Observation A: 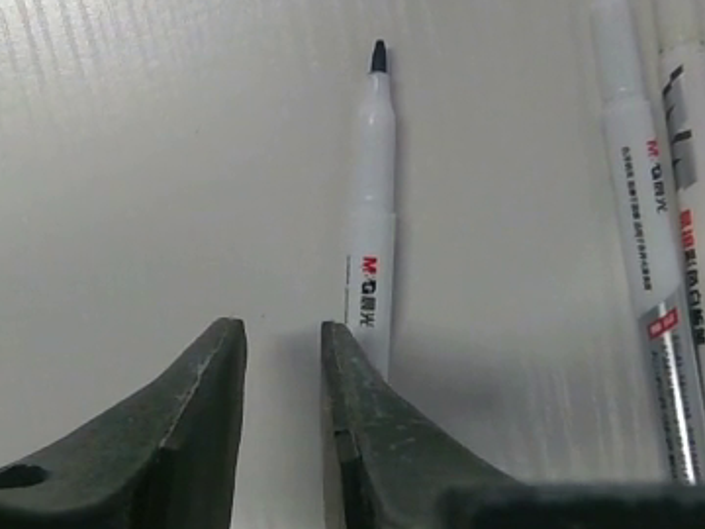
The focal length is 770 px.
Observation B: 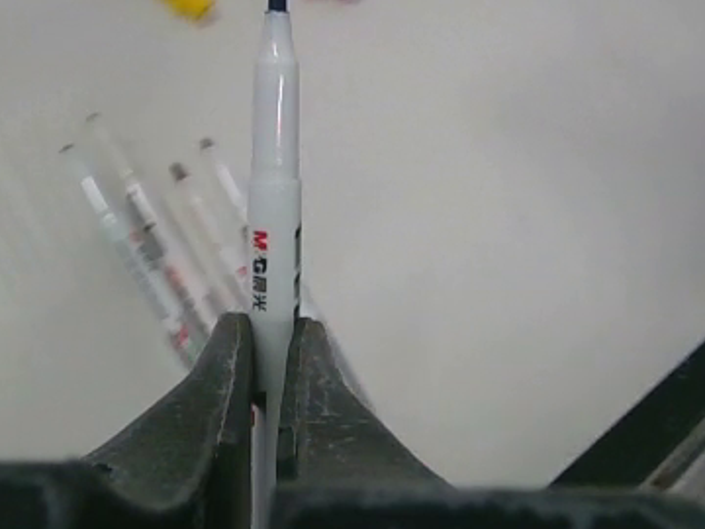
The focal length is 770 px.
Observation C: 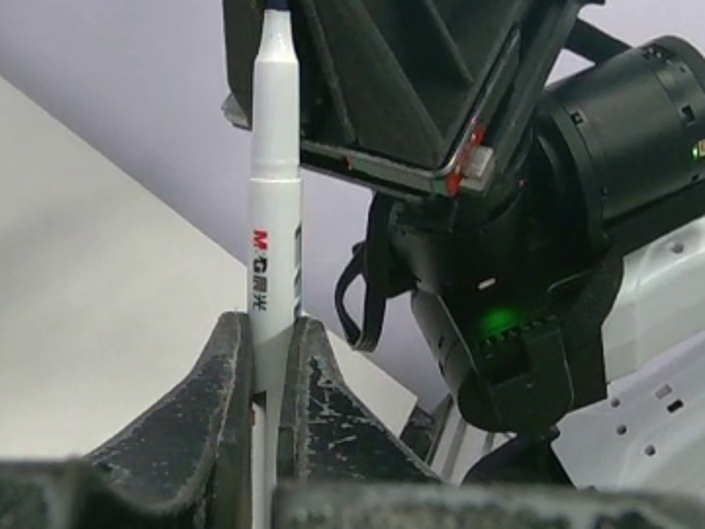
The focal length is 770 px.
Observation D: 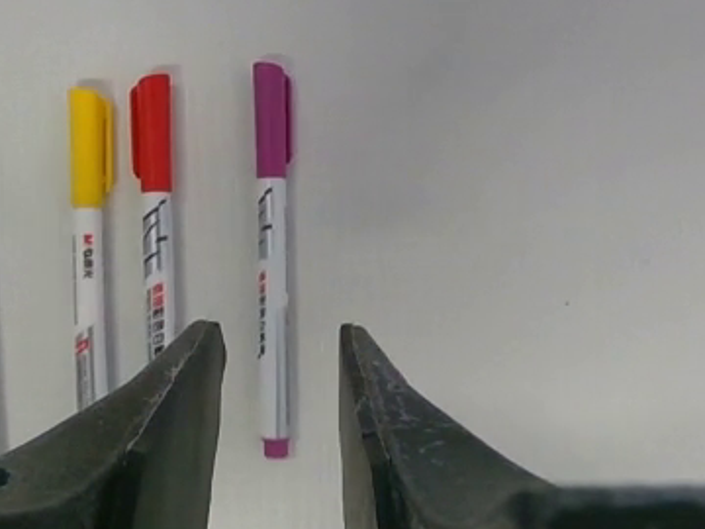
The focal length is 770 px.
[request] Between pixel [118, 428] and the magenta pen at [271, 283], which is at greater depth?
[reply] The magenta pen at [271, 283].
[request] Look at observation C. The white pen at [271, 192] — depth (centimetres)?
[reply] ~13.6 centimetres.
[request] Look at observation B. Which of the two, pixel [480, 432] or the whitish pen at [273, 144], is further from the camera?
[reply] Pixel [480, 432].
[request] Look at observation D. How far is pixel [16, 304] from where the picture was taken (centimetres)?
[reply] ~26.0 centimetres.
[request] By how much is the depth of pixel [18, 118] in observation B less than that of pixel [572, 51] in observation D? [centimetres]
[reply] 4.4 centimetres.
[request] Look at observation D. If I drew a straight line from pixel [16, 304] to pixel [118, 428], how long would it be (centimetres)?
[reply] ~19.3 centimetres.
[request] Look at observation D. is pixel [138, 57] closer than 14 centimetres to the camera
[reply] No.
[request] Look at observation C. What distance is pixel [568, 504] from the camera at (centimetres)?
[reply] ~3.7 centimetres.
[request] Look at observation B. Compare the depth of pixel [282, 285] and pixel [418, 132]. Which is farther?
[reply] Pixel [418, 132].
